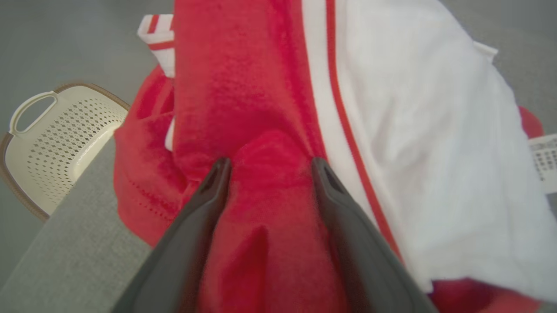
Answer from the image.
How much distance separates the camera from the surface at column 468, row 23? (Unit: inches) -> The depth is 7 in.
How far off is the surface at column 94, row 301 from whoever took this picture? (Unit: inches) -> It's about 5 in away.
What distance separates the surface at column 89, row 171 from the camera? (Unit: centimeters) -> It's about 15 cm away.
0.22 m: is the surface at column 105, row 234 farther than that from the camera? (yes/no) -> No
